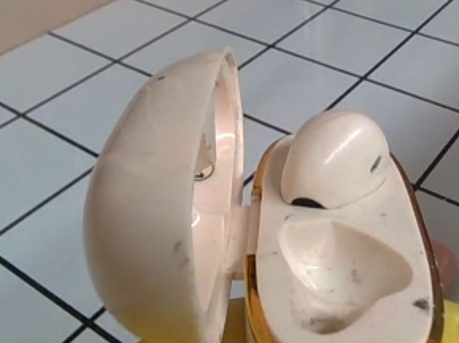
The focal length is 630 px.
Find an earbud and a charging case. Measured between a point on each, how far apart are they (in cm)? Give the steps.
Earbud: pixel (340, 159), depth ≈ 8.2 cm
Charging case: pixel (343, 315), depth ≈ 7.1 cm
Offset across the image ≈ 1.7 cm
Depth offset = 8.2 - 7.1 = 1.1 cm
Total distance = √(offset across the image² + depth offset²) = √(1.7² + 1.1²) = 2.0 cm
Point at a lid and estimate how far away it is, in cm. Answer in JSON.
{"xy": [164, 215], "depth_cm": 6.4}
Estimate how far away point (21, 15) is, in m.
0.584
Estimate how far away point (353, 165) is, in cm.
8.3
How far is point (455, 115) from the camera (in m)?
0.503
